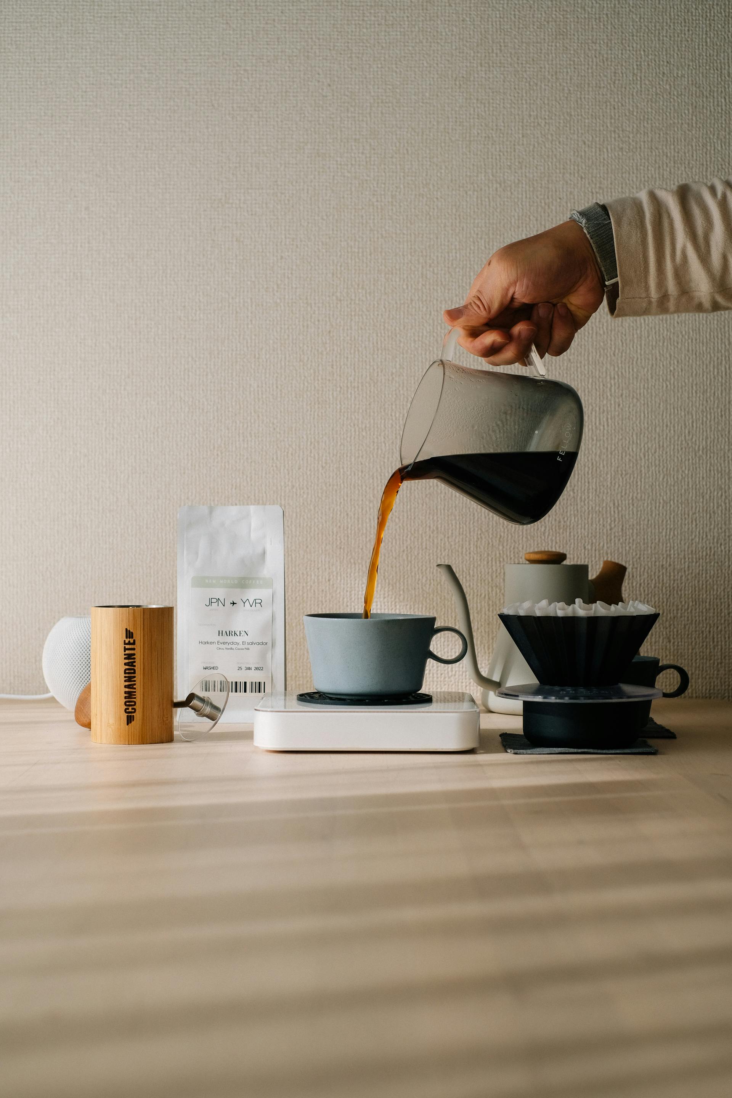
Verify: width of the black dripper stand > 10 inches? (Y/N)
=> N.
Does the white coffee bag measure less than 2 inches from side to side? (Y/N)
=> N.
How wide does the hand have to open to take the glass coffee carafe?
=> ~4.7 inches.
